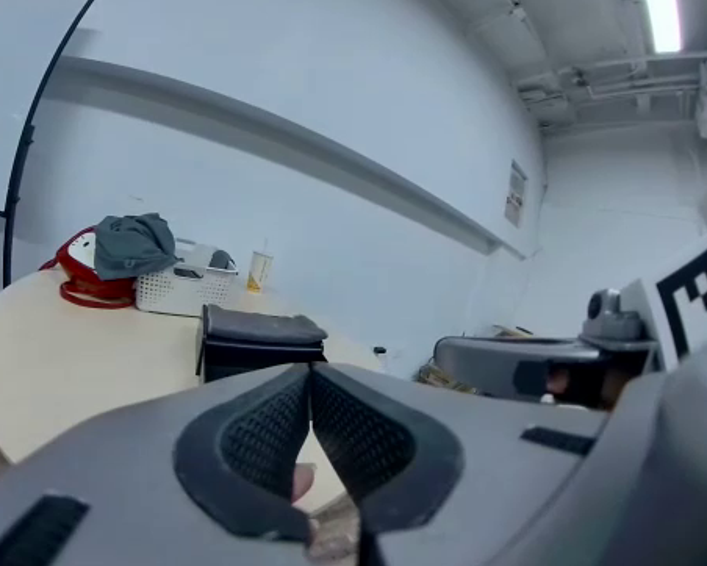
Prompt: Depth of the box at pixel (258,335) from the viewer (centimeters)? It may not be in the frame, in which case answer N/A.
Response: 41.6 centimetres

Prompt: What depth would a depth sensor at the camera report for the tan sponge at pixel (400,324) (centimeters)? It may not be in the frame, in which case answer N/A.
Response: N/A

